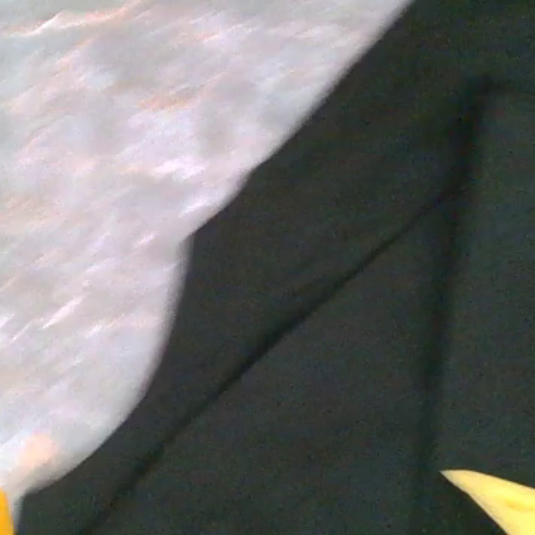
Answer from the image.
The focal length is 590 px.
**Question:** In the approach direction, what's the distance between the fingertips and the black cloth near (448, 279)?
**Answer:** approx. 11.9 centimetres

